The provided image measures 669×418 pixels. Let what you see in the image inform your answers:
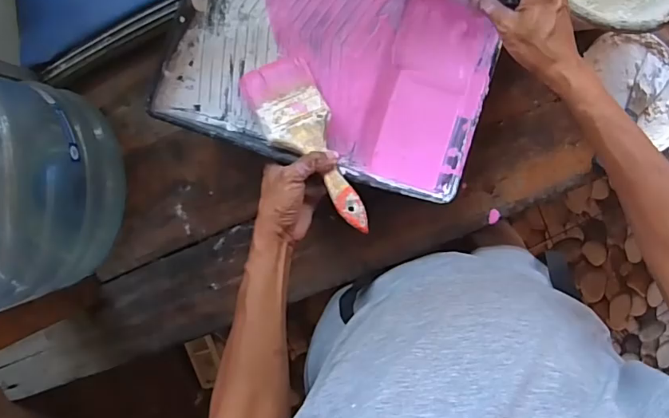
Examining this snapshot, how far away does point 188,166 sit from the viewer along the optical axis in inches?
24.95

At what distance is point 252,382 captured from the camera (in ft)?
1.33

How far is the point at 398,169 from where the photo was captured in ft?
1.90

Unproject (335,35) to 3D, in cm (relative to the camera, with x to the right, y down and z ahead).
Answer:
(-0.3, -19.7, 53.9)

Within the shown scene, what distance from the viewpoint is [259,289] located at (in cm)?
45.4

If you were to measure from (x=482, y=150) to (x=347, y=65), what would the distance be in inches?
8.15

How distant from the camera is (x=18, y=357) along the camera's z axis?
682 mm

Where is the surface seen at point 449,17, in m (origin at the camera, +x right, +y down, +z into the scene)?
(0.135, -0.236, 0.560)

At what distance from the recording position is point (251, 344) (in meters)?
0.43

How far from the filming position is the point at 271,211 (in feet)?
1.60

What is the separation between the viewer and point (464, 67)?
1.824ft

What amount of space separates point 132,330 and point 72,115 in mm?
303

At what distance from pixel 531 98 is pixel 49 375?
0.86m

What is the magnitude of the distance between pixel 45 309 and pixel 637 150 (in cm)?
63.6

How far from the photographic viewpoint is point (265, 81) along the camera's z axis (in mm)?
512

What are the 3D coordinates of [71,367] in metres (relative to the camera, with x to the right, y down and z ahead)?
(-0.438, 0.249, 0.687)
